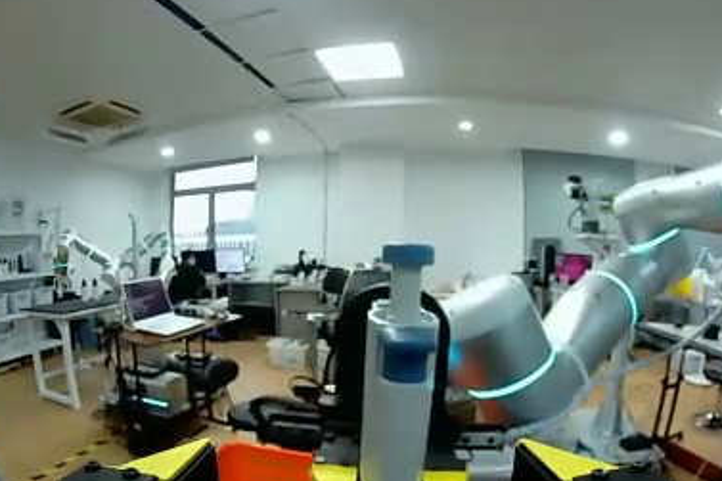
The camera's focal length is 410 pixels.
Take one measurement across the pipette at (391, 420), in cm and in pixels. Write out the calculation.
True size: about 2.4 cm
Edges: (362, 419), (429, 423)
Size in the image = sqrt((429 - 362)^2 + (423 - 419)^2) = 67 px
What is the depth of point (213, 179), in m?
5.717
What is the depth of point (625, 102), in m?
2.953
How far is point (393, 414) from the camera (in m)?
0.133
